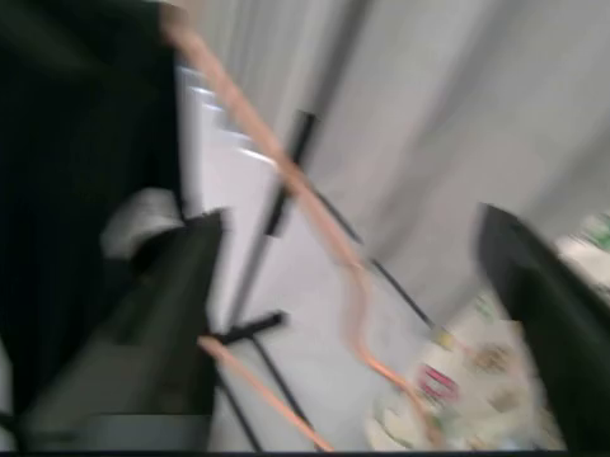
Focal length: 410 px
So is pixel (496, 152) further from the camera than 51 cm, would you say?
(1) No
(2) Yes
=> (2) Yes
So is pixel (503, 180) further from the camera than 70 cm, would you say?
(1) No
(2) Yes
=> (2) Yes
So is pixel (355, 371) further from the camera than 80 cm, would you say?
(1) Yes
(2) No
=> (1) Yes
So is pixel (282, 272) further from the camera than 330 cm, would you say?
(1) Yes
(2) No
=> (2) No
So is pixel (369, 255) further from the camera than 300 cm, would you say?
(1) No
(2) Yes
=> (1) No
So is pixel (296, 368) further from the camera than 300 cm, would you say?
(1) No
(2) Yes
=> (1) No
